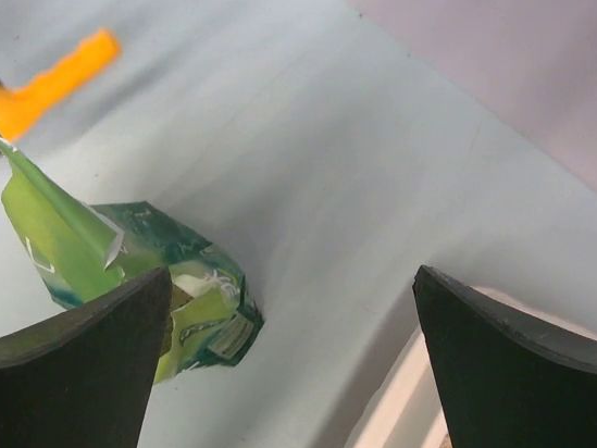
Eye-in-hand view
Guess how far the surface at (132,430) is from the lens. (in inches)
4.6 inches

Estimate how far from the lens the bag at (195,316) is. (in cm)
29.0 centimeters

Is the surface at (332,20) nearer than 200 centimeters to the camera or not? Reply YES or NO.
YES

